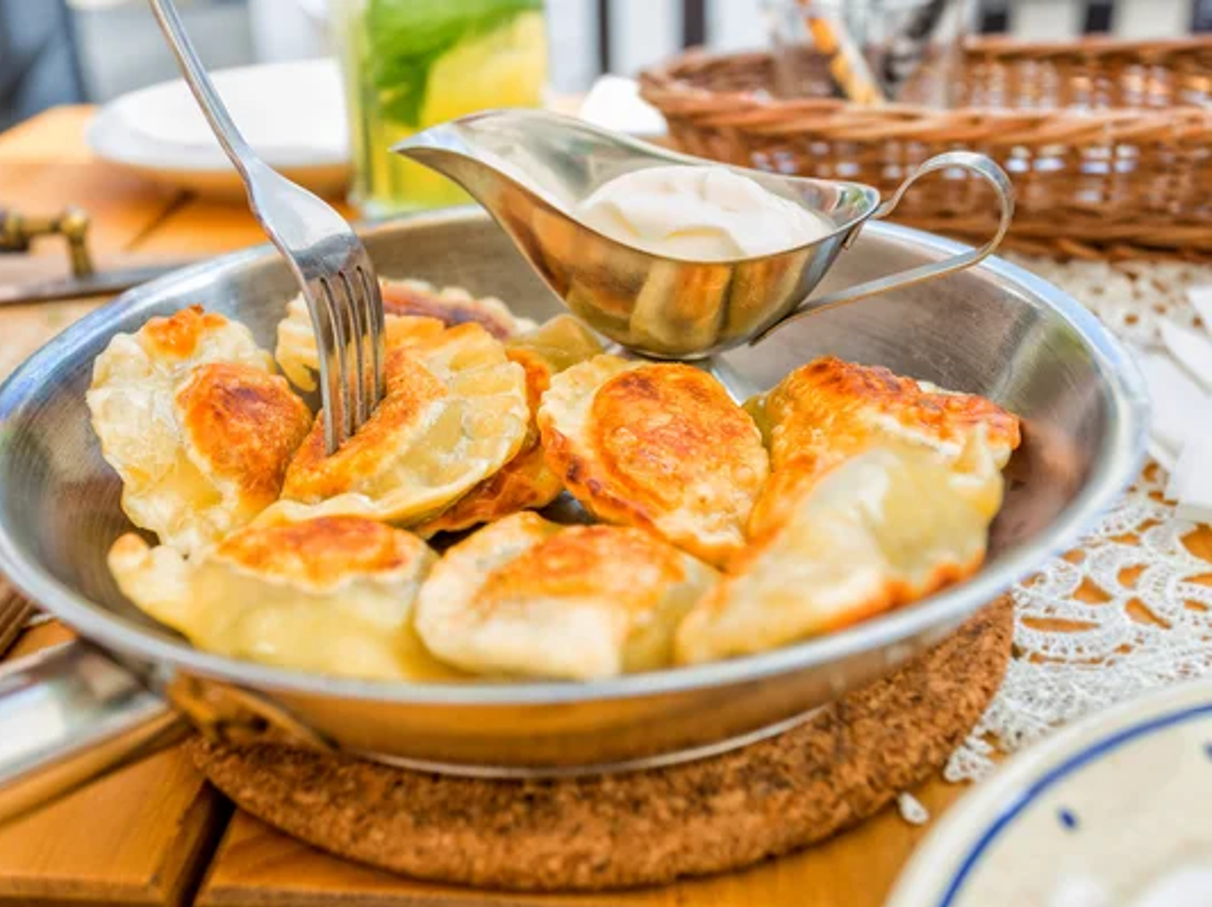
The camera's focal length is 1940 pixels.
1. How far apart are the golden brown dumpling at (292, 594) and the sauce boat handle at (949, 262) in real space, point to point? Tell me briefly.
I'd say 22.9 cm.
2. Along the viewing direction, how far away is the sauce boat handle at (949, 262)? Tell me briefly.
About 58.2 cm.
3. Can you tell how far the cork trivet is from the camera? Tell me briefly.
Roughly 47.3 cm.
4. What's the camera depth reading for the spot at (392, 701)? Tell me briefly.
About 42.4 cm from the camera.
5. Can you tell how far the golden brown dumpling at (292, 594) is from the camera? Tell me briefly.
Roughly 48.3 cm.
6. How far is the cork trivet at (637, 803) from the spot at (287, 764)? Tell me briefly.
Best guess: 8.9 cm.
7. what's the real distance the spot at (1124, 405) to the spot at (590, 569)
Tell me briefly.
I get 15.3 cm.
